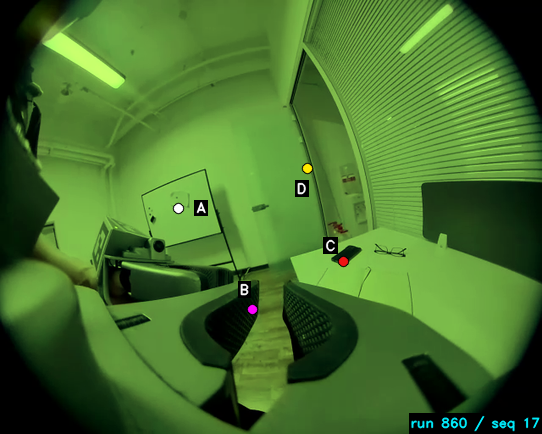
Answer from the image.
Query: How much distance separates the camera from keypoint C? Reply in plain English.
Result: About 0.46 meters.
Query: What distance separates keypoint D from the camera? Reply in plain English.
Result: It's about 1.59 meters away.
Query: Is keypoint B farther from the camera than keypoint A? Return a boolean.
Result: False
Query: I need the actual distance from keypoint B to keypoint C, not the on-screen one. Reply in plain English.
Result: Around 0.50 meters, point to point.
